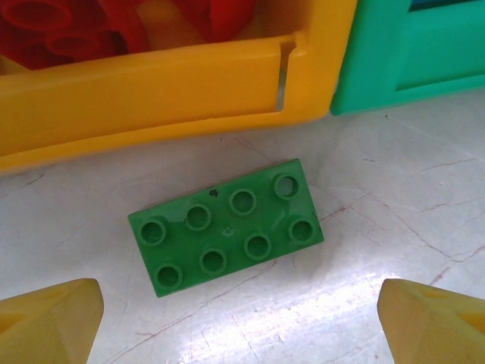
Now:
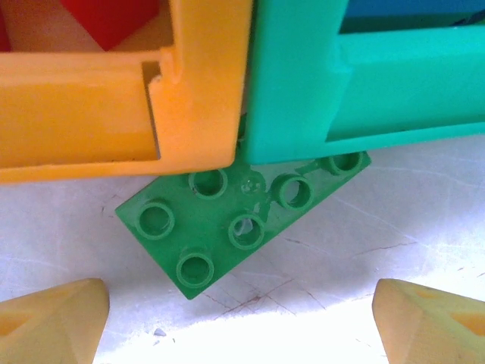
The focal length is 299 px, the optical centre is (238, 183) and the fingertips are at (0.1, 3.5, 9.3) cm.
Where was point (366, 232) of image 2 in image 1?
[430, 151]
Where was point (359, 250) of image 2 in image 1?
[425, 167]
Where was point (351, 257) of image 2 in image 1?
[418, 173]
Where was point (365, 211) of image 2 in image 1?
[428, 133]
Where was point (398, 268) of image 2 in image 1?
[461, 181]
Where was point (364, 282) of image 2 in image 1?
[432, 194]
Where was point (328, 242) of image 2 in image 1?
[398, 160]
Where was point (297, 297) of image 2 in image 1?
[375, 208]
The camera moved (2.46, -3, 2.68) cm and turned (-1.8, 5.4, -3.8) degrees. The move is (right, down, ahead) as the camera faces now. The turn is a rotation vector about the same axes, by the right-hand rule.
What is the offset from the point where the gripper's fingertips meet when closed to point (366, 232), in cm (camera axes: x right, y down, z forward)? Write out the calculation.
Match in image 1: (430, 151)
Lens distortion: small
With the camera's turn undone = (430, 151) rotated by (1.8, -5.4, 3.8) degrees = (395, 155)
Disparity in y = 155 - 232 = -77 px
Pixels from centre = 155 - 183 = -28 px
Depth = (focal length * move down - pixels from centre * move ahead) / disparity = (299 * (-3) - (-28) * 2.68) / (-77) = (-897 - (-75.04)) / (-77) = -821.96 / (-77) = 10.7 cm
Right of the camera = (x - centre x) * depth / focal length = (366 - 238) * 10.7 / 299 = 4.6 cm
Down from the camera = (y - centre y) * depth / focal length = (232 - 183) * 10.7 / 299 = 1.8 cm
Offset = (right, down, depth) - fingertips = (4.6, 1.8, 10.7) - (0.1, 3.5, 9.3) = (4.5, -1.7, 1.4) cm
Between the fingers? no
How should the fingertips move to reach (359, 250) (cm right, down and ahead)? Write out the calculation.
Match in image 1: (425, 167)
Lens distortion: small
With the camera's turn undone = (425, 167) rotated by (1.8, -5.4, 3.8) degrees = (389, 170)
Disparity in y = 170 - 250 = -80 px
Pixels from centre = 170 - 183 = -13 px
Depth = (focal length * move down - pixels from centre * move ahead) / disparity = (299 * (-3) - (-13) * 2.68) / (-80) = (-897 - (-34.84)) / (-80) = -862.16 / (-80) = 10.8 cm
Right of the camera = (x - centre x) * depth / focal length = (359 - 238) * 10.8 / 299 = 4.4 cm
Down from the camera = (y - centre y) * depth / focal length = (250 - 183) * 10.8 / 299 = 2.4 cm
Offset = (right, down, depth) - fingertips = (4.4, 2.4, 10.8) - (0.1, 3.5, 9.3) = (4.3, -1.1, 1.5) cm
Between the fingers? no
